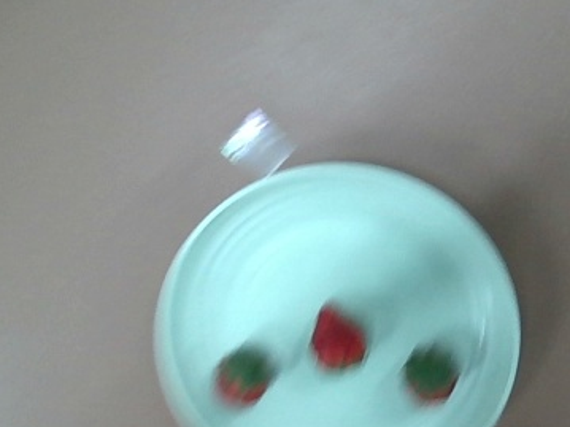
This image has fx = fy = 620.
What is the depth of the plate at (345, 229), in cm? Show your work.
True size ~ 19.9 cm
Edge pixels: (173, 262), (502, 410)
Size in pixels = sqrt((502 - 173)**2 + (410 - 262)**2) = 361 px
Depth = focal length * true size / size in pixels = 620 * 19.9 / 361 = 34.2 cm
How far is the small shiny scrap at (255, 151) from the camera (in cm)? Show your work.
True size ~ 2.9 cm
Edge pixels: (242, 167), (277, 126)
Size in pixels = sqrt((277 - 242)**2 + (167 - 126)**2) = 54 px
Depth = focal length * true size / size in pixels = 620 * 2.9 / 54 = 33.3 cm
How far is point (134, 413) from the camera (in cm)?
38.3
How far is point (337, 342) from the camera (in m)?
0.337
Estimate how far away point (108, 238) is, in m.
0.350
